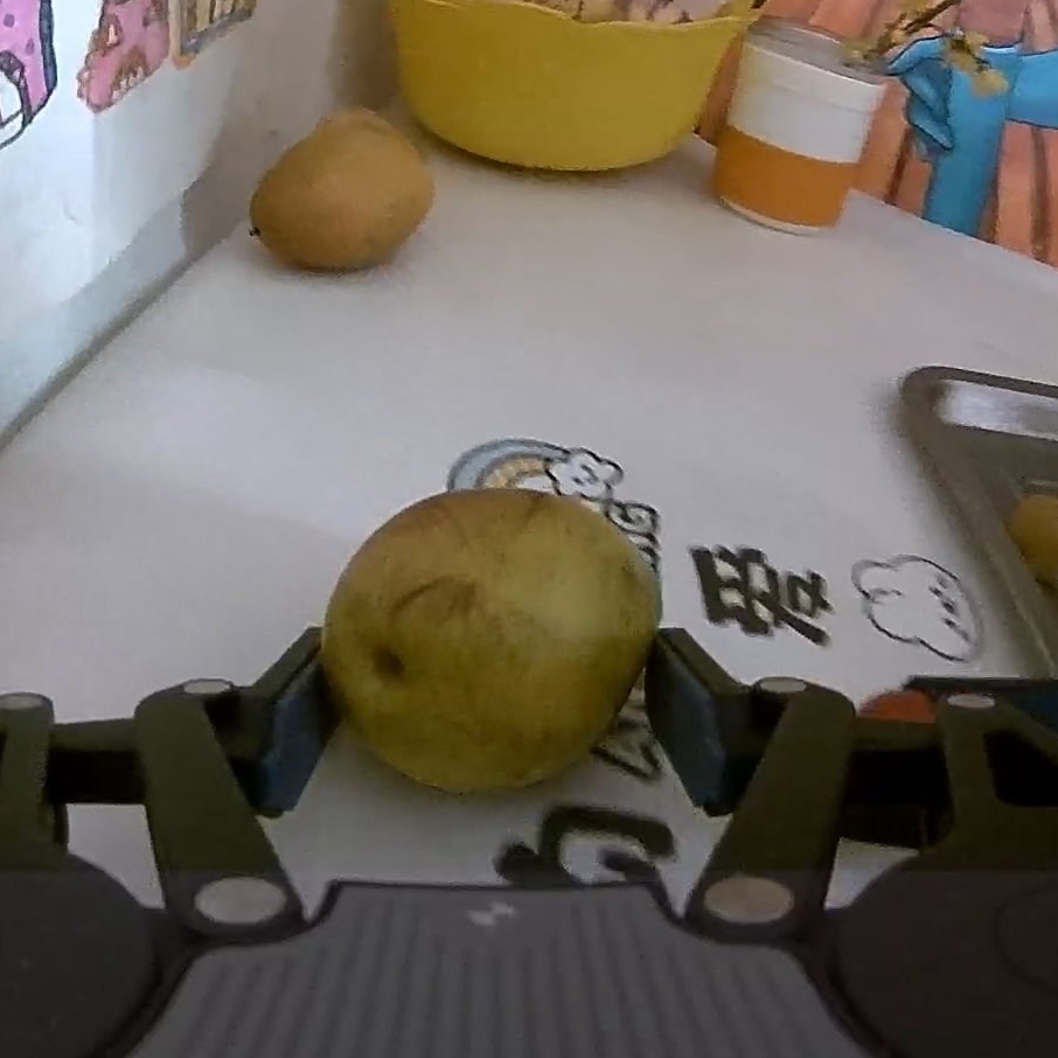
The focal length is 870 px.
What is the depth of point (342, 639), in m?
0.13
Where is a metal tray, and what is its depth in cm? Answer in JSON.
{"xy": [996, 437], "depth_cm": 29.5}
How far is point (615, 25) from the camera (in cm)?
34.4
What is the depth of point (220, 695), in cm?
10.4
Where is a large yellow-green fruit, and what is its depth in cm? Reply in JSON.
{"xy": [489, 627], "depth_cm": 12.3}
